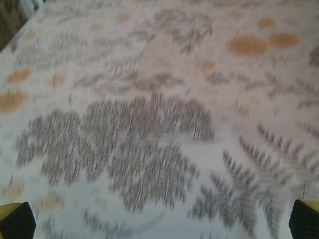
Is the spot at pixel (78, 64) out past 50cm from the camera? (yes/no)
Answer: No
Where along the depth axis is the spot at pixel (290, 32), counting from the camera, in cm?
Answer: Looks like 28.6cm.
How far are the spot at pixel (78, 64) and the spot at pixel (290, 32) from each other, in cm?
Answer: It's about 23.1cm.
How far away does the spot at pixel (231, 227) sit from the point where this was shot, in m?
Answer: About 0.153m.
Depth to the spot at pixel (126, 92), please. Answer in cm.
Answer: The depth is 23.8cm.
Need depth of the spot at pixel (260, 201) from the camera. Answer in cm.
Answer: Maybe 16.3cm.
